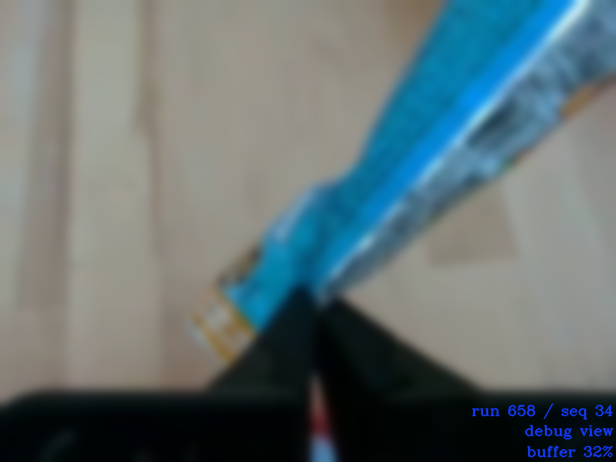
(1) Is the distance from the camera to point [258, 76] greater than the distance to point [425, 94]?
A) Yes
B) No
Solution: A
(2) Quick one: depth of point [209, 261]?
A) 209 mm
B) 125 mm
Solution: A
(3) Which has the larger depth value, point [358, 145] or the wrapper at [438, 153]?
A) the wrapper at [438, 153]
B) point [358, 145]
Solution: B
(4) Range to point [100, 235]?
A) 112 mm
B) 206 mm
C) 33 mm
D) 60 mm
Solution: B
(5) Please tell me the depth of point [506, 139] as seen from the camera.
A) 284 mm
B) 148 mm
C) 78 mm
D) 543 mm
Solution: C
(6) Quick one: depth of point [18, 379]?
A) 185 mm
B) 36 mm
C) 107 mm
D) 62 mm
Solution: A
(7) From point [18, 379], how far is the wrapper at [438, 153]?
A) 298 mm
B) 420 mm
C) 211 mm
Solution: C
